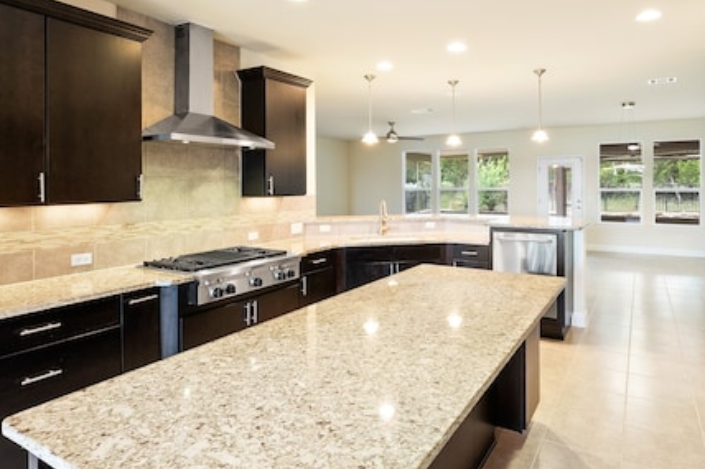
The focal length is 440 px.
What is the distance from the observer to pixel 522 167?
9.25 metres

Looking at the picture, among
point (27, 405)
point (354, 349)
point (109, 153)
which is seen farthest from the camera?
point (109, 153)

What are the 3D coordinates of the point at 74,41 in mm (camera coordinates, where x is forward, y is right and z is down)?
(2641, -1593, -1131)

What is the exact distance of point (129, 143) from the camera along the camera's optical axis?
297 centimetres

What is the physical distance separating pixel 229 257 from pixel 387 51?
7.47ft

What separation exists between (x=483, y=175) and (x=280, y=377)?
931 centimetres

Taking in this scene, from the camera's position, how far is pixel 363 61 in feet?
14.0

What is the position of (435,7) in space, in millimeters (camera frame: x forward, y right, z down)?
(2854, 581, -1573)

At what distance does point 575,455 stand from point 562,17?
283 cm

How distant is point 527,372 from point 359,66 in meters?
3.36

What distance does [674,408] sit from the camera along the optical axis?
2718 mm

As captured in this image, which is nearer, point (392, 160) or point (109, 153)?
point (109, 153)

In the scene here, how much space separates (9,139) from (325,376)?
221 centimetres

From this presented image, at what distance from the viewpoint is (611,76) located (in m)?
4.56

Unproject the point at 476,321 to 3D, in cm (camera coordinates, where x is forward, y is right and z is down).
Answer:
(173, 50, 34)

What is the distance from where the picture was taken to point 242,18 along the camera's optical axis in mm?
3216

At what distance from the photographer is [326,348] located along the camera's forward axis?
1542 millimetres

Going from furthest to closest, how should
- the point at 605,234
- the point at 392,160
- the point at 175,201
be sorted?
the point at 392,160
the point at 605,234
the point at 175,201

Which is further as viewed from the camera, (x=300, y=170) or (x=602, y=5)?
(x=300, y=170)

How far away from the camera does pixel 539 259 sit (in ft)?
13.3

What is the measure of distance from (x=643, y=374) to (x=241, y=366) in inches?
125

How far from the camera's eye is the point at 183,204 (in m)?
3.61

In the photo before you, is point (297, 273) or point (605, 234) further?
point (605, 234)
